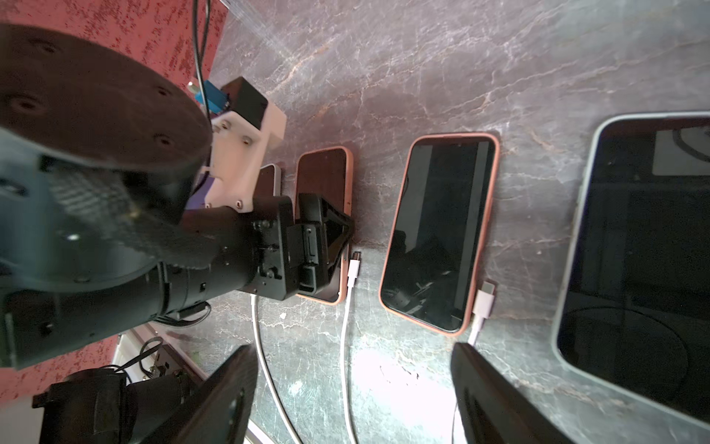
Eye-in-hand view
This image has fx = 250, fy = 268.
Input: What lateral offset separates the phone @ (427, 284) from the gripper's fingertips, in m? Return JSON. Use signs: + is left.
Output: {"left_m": -0.061}
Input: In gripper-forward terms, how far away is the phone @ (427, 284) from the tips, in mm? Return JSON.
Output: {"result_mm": 96}
